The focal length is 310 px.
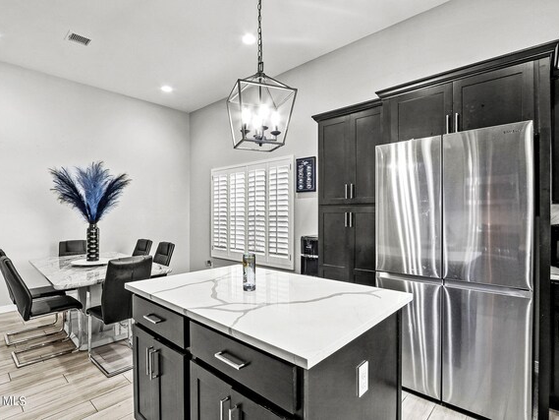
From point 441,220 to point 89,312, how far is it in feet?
10.4

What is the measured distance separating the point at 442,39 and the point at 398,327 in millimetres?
2942

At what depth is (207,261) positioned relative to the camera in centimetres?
600

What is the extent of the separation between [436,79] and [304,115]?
2.09 metres

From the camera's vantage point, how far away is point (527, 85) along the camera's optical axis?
2102mm

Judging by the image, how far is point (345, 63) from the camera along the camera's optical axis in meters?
3.93

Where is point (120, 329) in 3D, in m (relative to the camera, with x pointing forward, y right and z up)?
(3.47, -1.79, -1.33)

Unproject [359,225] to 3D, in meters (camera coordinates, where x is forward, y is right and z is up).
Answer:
(3.02, 0.76, -0.15)

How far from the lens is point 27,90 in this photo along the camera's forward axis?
443 cm

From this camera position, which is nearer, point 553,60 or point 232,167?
point 553,60

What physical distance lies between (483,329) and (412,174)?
3.87 feet

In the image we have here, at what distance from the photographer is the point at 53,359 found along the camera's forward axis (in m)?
2.97

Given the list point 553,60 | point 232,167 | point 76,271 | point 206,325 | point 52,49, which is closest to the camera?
point 206,325

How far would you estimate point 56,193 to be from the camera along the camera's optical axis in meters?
4.68

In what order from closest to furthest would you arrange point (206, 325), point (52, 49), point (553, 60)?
point (206, 325) < point (553, 60) < point (52, 49)

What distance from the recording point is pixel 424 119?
8.37 feet

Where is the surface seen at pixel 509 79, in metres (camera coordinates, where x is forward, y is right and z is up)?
(2.17, 1.56, 0.89)

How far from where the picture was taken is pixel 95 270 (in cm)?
326

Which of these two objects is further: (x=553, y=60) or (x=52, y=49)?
(x=52, y=49)

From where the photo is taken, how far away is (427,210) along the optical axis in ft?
7.85

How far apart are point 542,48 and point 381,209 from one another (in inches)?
56.8

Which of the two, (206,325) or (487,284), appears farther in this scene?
(487,284)

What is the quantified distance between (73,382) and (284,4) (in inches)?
156
